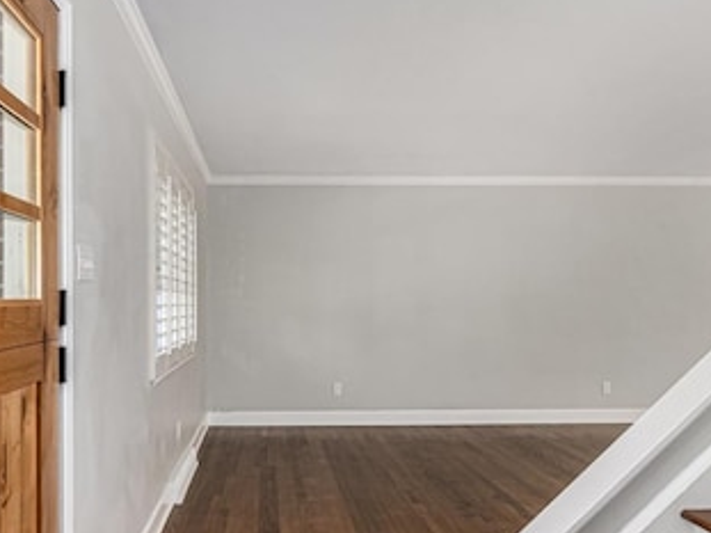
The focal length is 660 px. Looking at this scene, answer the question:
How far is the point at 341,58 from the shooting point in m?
3.67

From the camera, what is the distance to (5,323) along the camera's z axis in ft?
4.57

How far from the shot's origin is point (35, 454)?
1.55 meters

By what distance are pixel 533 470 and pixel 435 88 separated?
9.12 ft

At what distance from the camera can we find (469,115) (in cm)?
487

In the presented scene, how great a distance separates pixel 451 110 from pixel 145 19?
238 centimetres

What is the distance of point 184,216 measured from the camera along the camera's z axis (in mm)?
4607

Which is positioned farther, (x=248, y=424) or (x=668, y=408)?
(x=248, y=424)

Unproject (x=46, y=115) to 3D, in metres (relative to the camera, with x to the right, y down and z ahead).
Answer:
(-0.82, -0.40, 1.68)

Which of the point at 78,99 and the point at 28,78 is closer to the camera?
the point at 28,78

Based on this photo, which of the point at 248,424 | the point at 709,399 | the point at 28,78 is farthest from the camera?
the point at 248,424

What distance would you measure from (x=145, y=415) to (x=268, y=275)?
3561 millimetres

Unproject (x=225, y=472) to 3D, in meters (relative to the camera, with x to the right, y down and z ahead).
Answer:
(-0.95, 1.48, 4.55)

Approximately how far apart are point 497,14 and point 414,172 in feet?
10.6

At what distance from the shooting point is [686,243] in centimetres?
701

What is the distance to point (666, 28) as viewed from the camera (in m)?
3.60

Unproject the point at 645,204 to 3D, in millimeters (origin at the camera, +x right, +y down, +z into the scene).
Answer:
(2833, -587, 6963)

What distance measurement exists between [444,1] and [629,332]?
15.9 feet

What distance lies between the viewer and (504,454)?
210 inches

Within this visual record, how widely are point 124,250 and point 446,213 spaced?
177 inches

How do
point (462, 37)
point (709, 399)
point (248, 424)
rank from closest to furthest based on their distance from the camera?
point (709, 399) → point (462, 37) → point (248, 424)

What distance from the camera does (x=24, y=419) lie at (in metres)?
1.49
